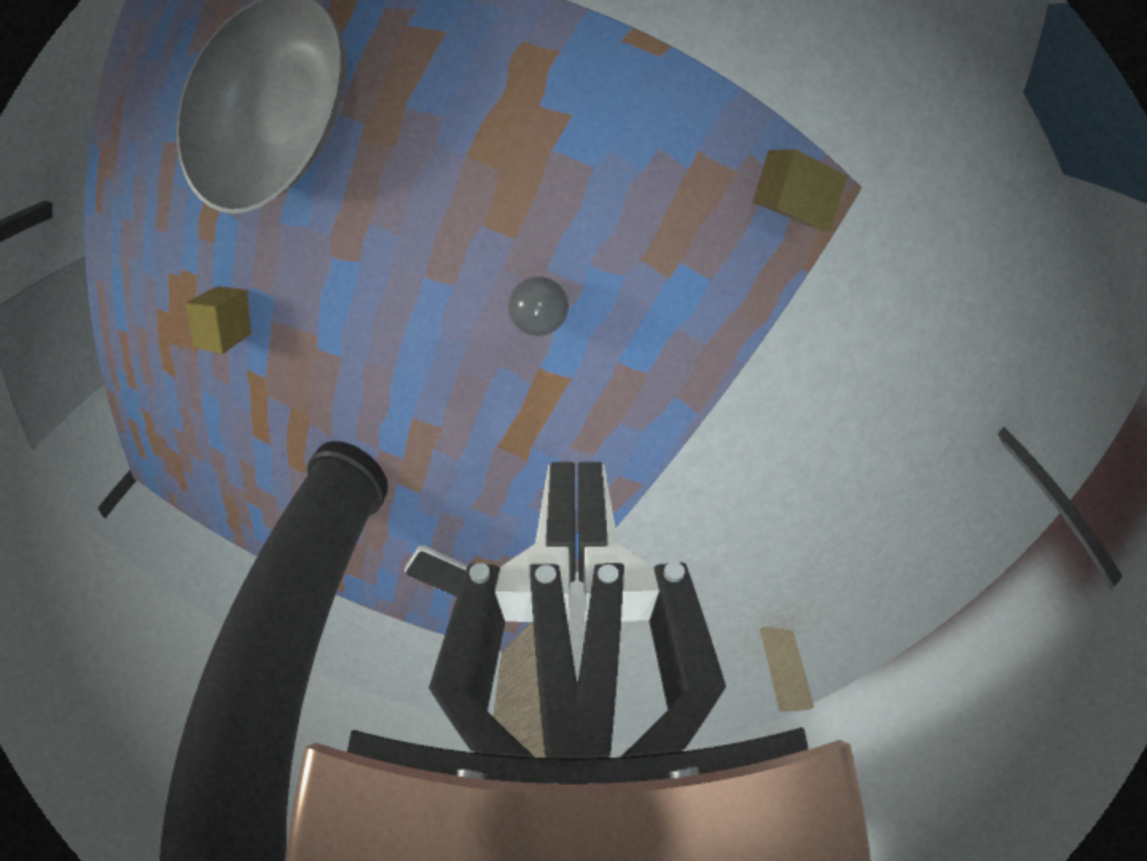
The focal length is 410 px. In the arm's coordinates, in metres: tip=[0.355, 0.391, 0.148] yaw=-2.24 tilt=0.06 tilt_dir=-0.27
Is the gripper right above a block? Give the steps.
Block: at (800, 188)
Going straight down, the gripper lands at: (581, 300)
Offset right in the image ≈ 0.132 m
Offset up in the image ≈ 0.093 m
Image right, in the arm's axes = (cos(yaw), sin(yaw)) = (cos(-2.24), sin(-2.24)) = (-0.620, -0.784)
Image up, in the arm's axes = (-sin(yaw), cos(yaw)) = (0.784, -0.620)
Move = offset right · image right + offset up · image up = 0.132 · (-0.620, -0.784) + 0.093 · (0.784, -0.620) = (-0.009, -0.161) m
New position = tip + move = (0.355, 0.391) + (-0.009, -0.161) = (0.346, 0.230) m
Length of the move = √((-0.009)² + (-0.161)²) = 0.161 m
Lined up (within 0.02 m)? 0.161 ≥ 0.02, so no
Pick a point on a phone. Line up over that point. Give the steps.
Phone: at (437, 570)
Going straight down, the gripper lands at: (581, 300)
Offset right in the image ≈ -0.175 m
Offset up in the image ≈ -0.314 m
Image right, in the arm's axes = (cos(yaw), sin(yaw)) = (cos(-2.24), sin(-2.24)) = (-0.620, -0.784)
Image up, in the arm's axes = (-sin(yaw), cos(yaw)) = (0.784, -0.620)
Move = offset right · image right + offset up · image up = -0.175 · (-0.620, -0.784) + (-0.314) · (0.784, -0.620) = (-0.138, 0.332) m
New position = tip + move = (0.355, 0.391) + (-0.138, 0.332) = (0.217, 0.723) m
Length of the move = √((-0.138)² + 0.332²) = 0.360 m
Lined up to begin with (within 0.02 m)? 0.360 ≥ 0.02, so no
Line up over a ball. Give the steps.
Ball: at (539, 306)
Going straight down, the gripper lands at: (581, 300)
Offset right in the image ≈ -0.025 m
Offset up in the image ≈ 0.008 m
Image right, in the arm's axes = (cos(yaw), sin(yaw)) = (cos(-2.24), sin(-2.24)) = (-0.620, -0.784)
Image up, in the arm's axes = (-sin(yaw), cos(yaw)) = (0.784, -0.620)
Move = offset right · image right + offset up · image up = -0.025 · (-0.620, -0.784) + 0.008 · (0.784, -0.620) = (0.022, 0.015) m
New position = tip + move = (0.355, 0.391) + (0.022, 0.015) = (0.377, 0.406) m
Length of the move = √(0.022² + 0.015²) = 0.027 m
Lined up to begin with (within 0.02 m)? 0.027 ≥ 0.02, so no
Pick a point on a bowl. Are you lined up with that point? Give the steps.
Bowl: at (271, 114)
Going straight down, the gripper lands at: (581, 300)
Offset right in the image ≈ -0.226 m
Offset up in the image ≈ 0.178 m
Image right, in the arm's axes = (cos(yaw), sin(yaw)) = (cos(-2.24), sin(-2.24)) = (-0.620, -0.784)
Image up, in the arm's axes = (-sin(yaw), cos(yaw)) = (0.784, -0.620)
Move = offset right · image right + offset up · image up = -0.226 · (-0.620, -0.784) + 0.178 · (0.784, -0.620) = (0.280, 0.067) m
New position = tip + move = (0.355, 0.391) + (0.280, 0.067) = (0.635, 0.458) m
Length of the move = √(0.280² + 0.067²) = 0.288 m
Lined up (within 0.02 m)? 0.288 ≥ 0.02, so no
